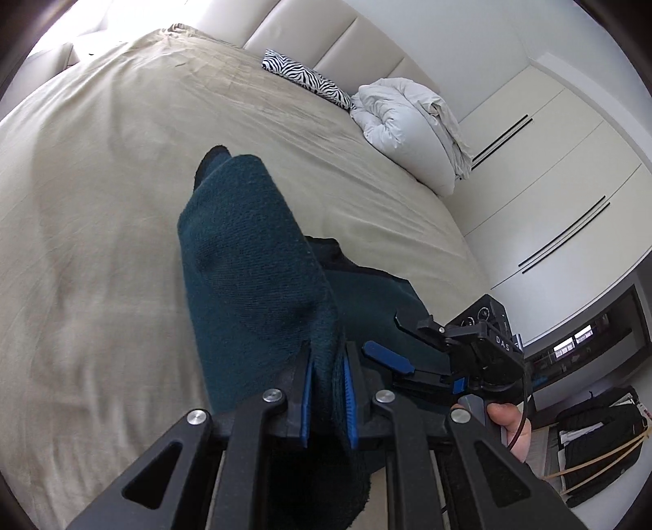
> Can you tell how far the spot at [186, 312] is from the camera?
It's about 17.9 cm away.
> please estimate depth for the spot at [466, 169]
120.5 cm from the camera.
> Need to know if the spot at [353, 248] is further from the camera than the spot at [377, 68]. Yes or no?
no
> Can you tell how far the spot at [368, 87] is from the camera?
I'd estimate 103.7 cm.
> So how far is the spot at [377, 68] from the spot at [466, 169]?
Estimated: 89.5 cm.
> What's the camera's distance to the spot at [242, 436]?
5.5 cm.
> Depth to the spot at [371, 398], please.
Roughly 7.6 cm from the viewpoint.
